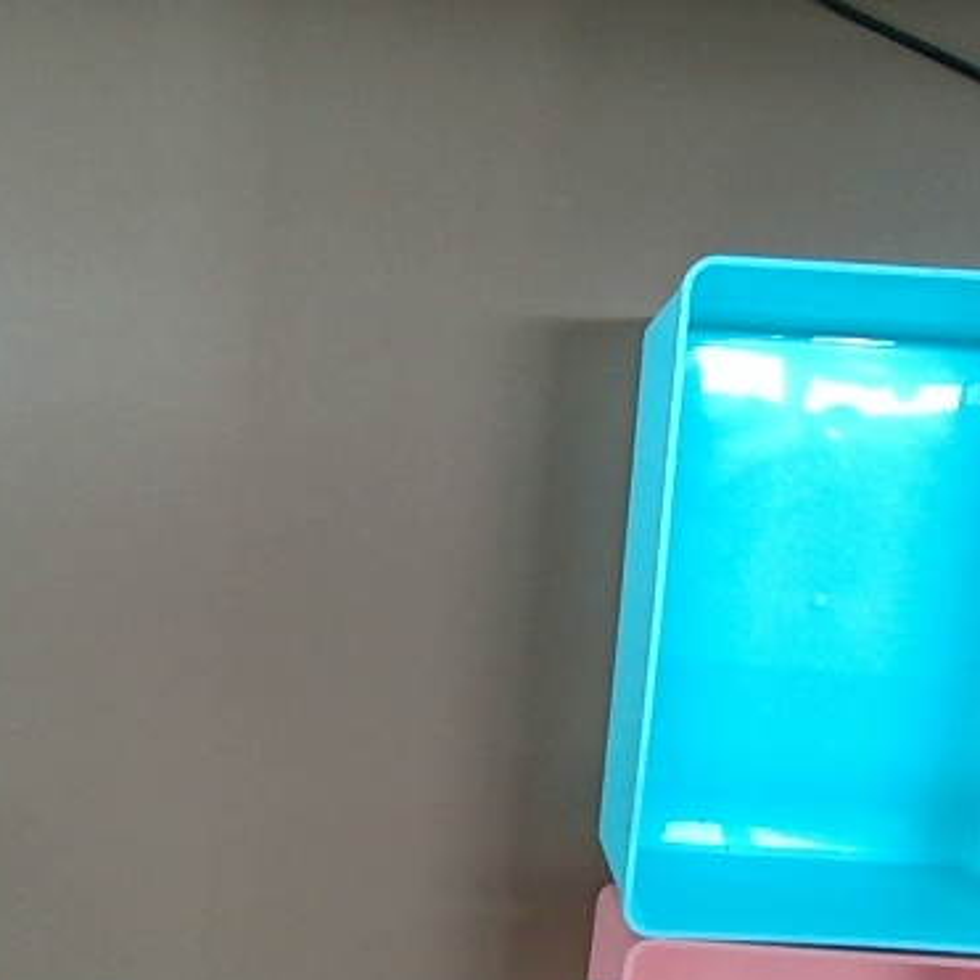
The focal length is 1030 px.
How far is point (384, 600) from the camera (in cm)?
57.9
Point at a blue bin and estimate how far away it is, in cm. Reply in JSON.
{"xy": [910, 482], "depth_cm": 56.6}
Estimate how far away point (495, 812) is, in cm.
59.5
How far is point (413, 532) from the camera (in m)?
0.574
